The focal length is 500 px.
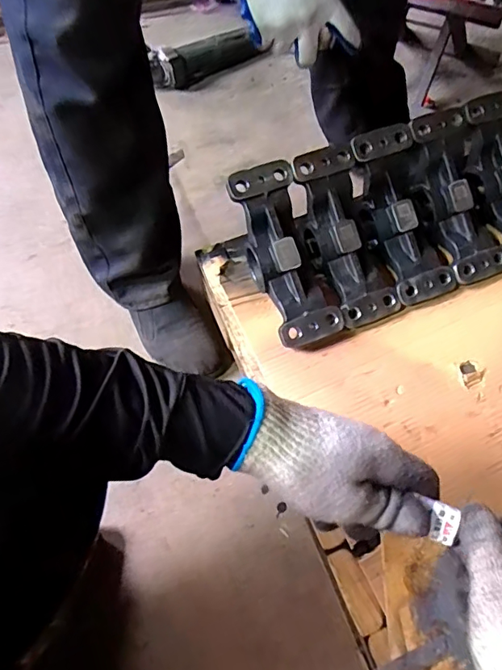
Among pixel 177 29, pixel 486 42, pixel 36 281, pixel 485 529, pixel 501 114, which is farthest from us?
pixel 177 29

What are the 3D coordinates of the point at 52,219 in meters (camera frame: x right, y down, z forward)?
(-0.364, -0.213, 0.960)

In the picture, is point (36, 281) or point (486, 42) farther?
point (486, 42)

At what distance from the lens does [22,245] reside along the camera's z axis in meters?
0.943

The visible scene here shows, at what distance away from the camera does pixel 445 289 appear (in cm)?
64.4

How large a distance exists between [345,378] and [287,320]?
4.01 inches

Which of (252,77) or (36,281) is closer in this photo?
(36,281)

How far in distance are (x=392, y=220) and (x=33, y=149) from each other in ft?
2.573

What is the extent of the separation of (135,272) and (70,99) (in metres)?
0.263

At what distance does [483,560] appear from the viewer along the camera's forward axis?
29.2 cm

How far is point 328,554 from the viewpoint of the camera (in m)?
0.519

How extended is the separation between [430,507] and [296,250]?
368mm

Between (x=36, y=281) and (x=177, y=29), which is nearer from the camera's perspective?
(x=36, y=281)

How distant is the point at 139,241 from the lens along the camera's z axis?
0.706m

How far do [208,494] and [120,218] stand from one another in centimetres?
38.5

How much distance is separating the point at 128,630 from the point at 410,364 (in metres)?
0.471

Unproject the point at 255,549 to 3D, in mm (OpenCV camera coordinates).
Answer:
(8, 275, 636)

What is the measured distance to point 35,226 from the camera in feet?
3.140

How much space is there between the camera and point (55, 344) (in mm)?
300

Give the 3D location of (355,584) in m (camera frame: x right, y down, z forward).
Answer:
(0.109, 0.258, 0.503)

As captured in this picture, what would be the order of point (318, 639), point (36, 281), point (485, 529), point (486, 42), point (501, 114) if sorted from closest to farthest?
point (485, 529)
point (318, 639)
point (501, 114)
point (36, 281)
point (486, 42)

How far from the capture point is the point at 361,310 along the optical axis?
0.634 metres

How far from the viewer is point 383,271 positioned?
69.2cm
